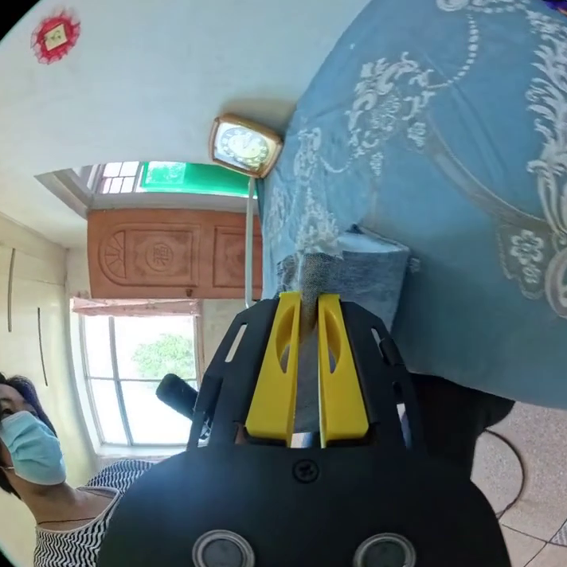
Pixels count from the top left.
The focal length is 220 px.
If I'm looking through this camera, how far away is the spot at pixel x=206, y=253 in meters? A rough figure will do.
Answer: 2.5
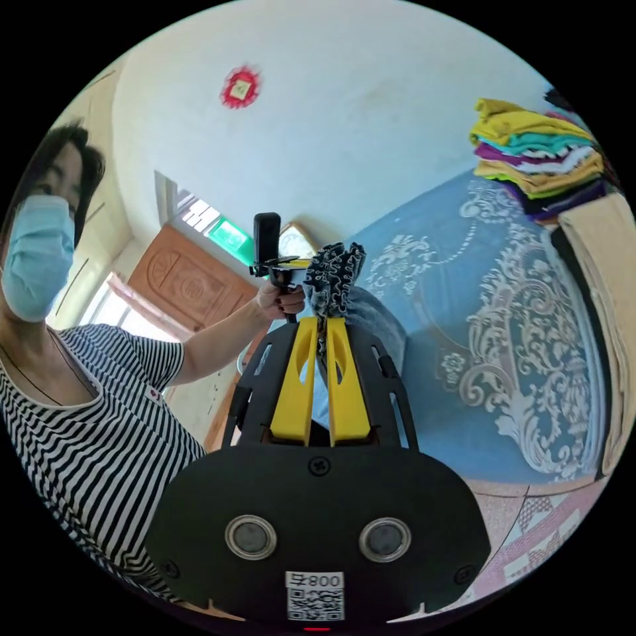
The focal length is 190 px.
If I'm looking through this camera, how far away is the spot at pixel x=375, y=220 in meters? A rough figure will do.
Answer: 1.0
